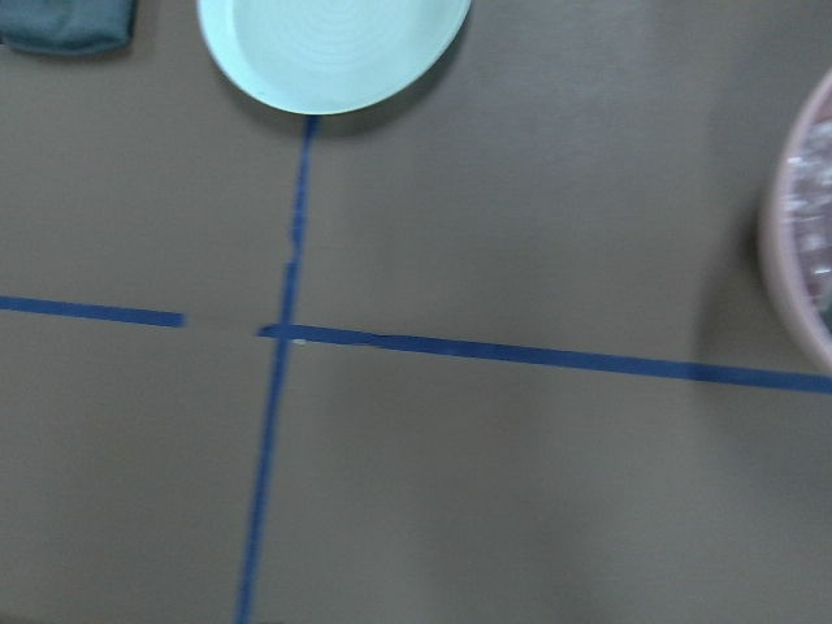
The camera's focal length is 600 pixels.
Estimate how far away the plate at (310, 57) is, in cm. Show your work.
Real span ≈ 15.3 cm
Edges: (213, 57), (438, 57)
Apparent span = 438 − 213 = 225 px
Distance = focal length × real span / apparent span = 600 × 15.3 / 225 = 40.8 cm
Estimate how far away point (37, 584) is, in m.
0.42
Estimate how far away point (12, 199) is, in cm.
44.4
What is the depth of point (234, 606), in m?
0.39
